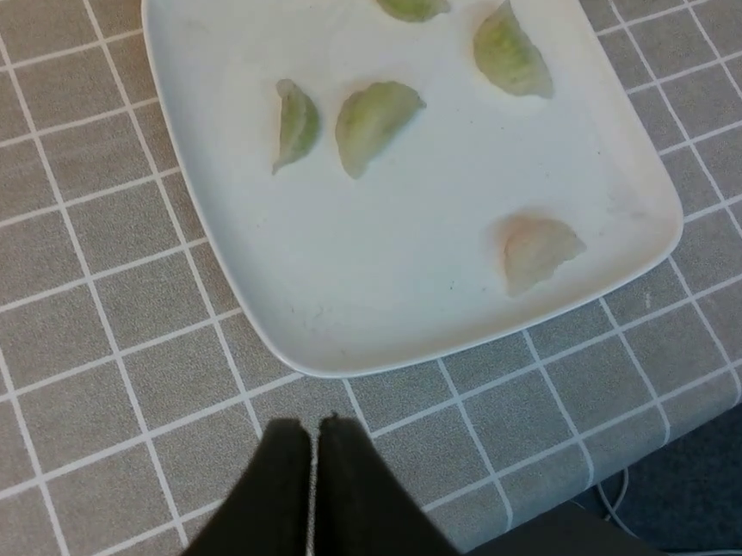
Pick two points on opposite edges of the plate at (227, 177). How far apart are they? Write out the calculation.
Actual span ≈ 23.5 cm
Edges: (193, 200), (603, 51)
Apparent span = sqrt((603 - 193)^2 + (200 - 51)^2) = 436 px
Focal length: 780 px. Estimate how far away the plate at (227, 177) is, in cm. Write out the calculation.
Depth = focal length * actual span / apparent span = 780 * 23.5 / 436 = 42.0 cm
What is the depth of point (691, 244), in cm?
42.6
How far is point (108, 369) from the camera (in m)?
0.36
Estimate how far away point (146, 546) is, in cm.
34.0
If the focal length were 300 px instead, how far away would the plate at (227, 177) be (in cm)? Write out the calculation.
Depth = focal length * actual span / apparent span = 300 * 23.5 / 436 = 16.2 cm
